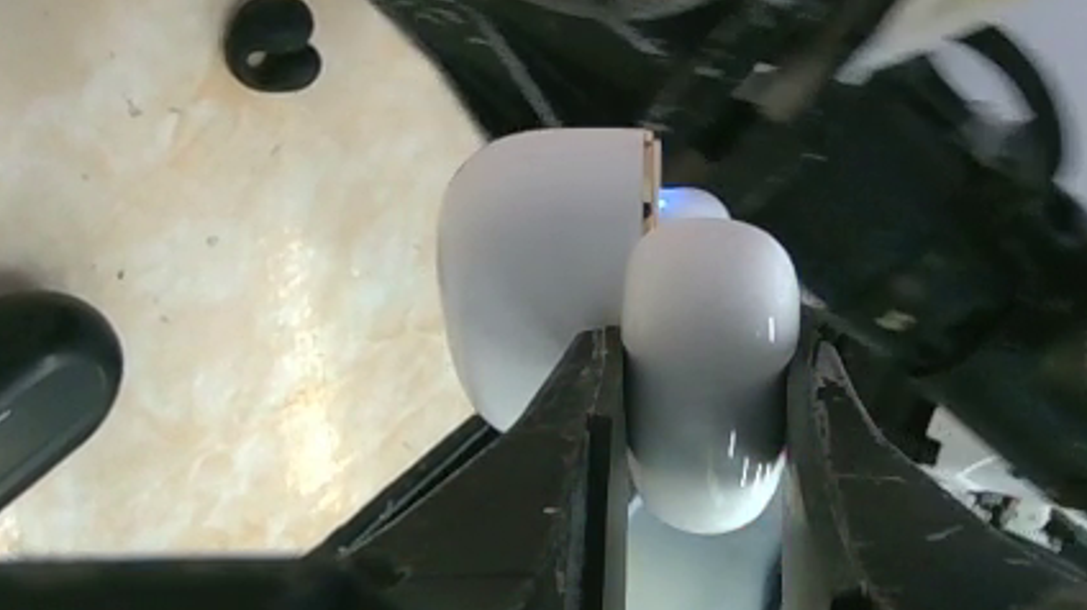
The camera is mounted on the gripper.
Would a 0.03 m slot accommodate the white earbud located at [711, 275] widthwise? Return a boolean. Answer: True
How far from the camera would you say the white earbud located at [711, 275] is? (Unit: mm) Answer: 129
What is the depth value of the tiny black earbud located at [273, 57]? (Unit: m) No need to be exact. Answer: 0.27
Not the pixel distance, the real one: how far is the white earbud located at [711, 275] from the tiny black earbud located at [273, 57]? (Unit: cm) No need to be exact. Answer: 19
